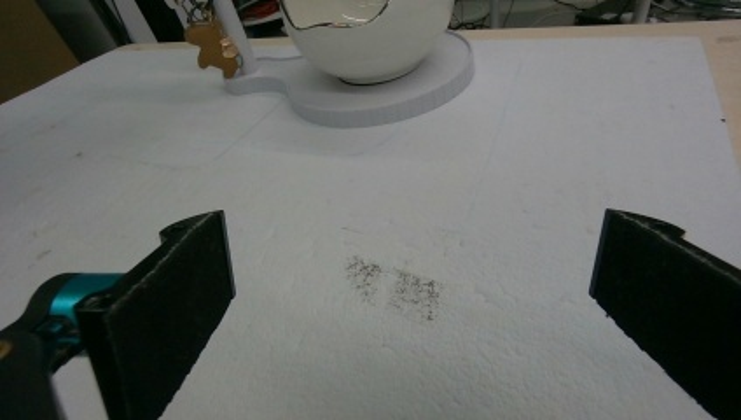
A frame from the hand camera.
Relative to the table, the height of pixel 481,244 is 0 millimeters.
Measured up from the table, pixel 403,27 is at 61 millimeters.
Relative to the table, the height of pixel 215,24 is 66 millimeters.
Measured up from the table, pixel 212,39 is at 55 millimeters.
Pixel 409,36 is 54 millimeters above the table.
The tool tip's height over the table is 68 millimeters.
